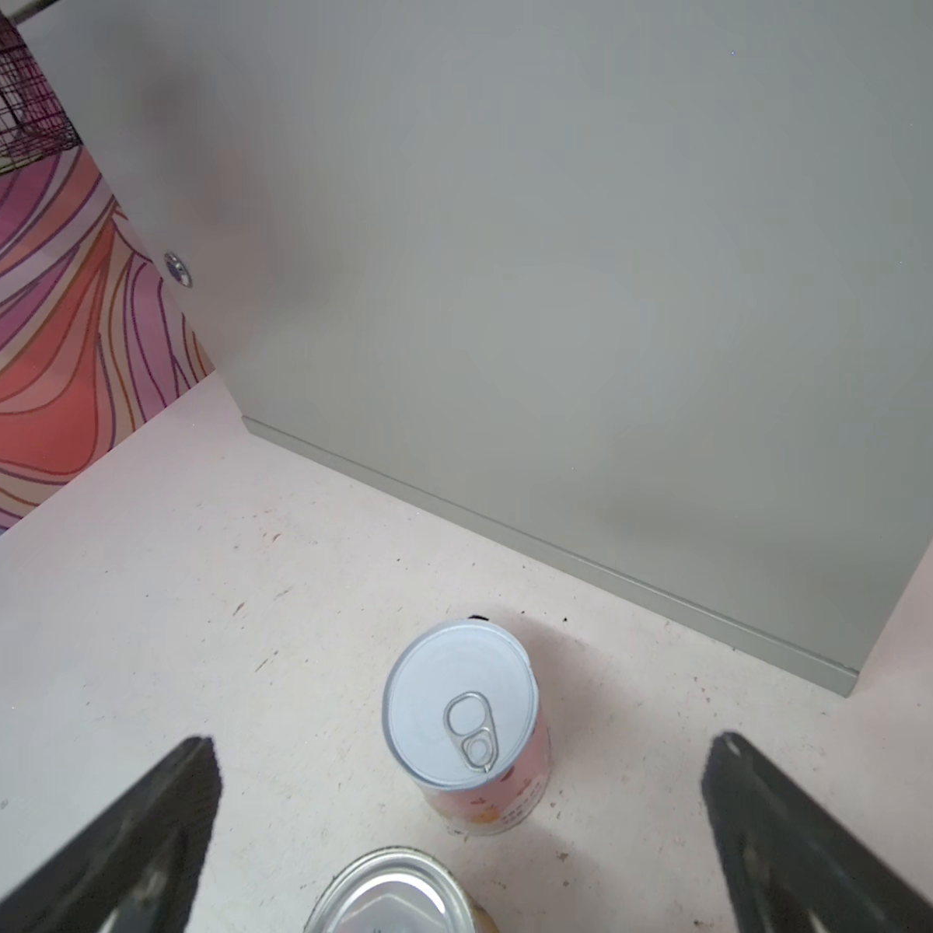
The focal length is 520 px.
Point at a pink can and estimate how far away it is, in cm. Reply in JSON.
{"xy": [460, 716], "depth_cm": 23.8}
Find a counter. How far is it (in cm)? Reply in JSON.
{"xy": [134, 654], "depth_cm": 38.3}
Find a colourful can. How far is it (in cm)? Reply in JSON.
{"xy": [390, 892], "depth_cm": 18.6}
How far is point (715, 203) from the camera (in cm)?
16.2
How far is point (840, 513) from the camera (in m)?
0.20
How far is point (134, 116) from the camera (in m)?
0.32
